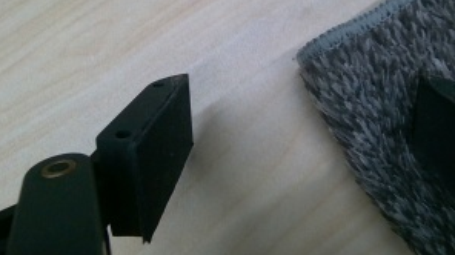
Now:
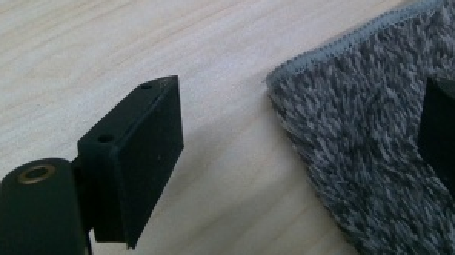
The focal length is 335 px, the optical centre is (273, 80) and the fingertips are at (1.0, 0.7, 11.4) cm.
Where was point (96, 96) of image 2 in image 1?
[124, 71]
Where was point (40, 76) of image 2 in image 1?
[72, 54]
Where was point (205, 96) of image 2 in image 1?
[232, 64]
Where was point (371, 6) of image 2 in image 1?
out of view
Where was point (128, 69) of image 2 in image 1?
[154, 42]
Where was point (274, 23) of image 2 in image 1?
out of view
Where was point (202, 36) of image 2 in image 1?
[226, 2]
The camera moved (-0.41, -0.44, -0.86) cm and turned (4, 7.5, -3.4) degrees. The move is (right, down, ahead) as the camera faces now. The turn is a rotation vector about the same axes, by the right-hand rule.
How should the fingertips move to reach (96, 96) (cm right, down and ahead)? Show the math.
In image 1: (124, 71)
Lens distortion: small
Without the rotation = (124, 71) rotated by (-4, -7.5, 3.4) degrees = (68, 84)
Shift in x = 68 - 96 = -28 px
Pixels from centre = 68 - 273 = -205 px
Depth = (focal length · move right - pixels from centre · move ahead) / shift = (335 · (-0.41) - (-205) · (-0.86)) / (-28) = (-137.35 - 176.3) / (-28) = -313.65 / (-28) = 11.2 cm
Right of the camera = (x - centre x) · depth / focal length = (96 - 273) · 11.2 / 335 = -5.9 cm
Down from the camera = (y - centre y) · depth / focal length = (96 - 80) · 11.2 / 335 = 0.5 cm
Offset = (right, down, depth) - fingertips = (-5.9, 0.5, 11.2) - (1.0, 0.7, 11.4) = (-6.9, -0.2, -0.2) cm
Would the fingertips close on that exact spot? no
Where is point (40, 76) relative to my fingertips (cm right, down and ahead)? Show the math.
In image 1: (72, 54)
Lens distortion: small
Without the rotation = (72, 54) rotated by (-4, -7.5, 3.4) degrees = (9, 62)
Shift in x = 9 - 40 = -31 px
Pixels from centre = 9 - 273 = -264 px
Depth = (focal length · move right - pixels from centre · move ahead) / shift = (335 · (-0.41) - (-264) · (-0.86)) / (-31) = (-137.35 - 227.04) / (-31) = -364.39 / (-31) = 11.8 cm
Right of the camera = (x - centre x) · depth / focal length = (40 - 273) · 11.8 / 335 = -8.2 cm
Down from the camera = (y - centre y) · depth / focal length = (76 - 80) · 11.8 / 335 = -0.1 cm
Offset = (right, down, depth) - fingertips = (-8.2, -0.1, 11.8) - (1.0, 0.7, 11.4) = (-9.2, -0.8, 0.4) cm
Would the fingertips close on that exact spot? no
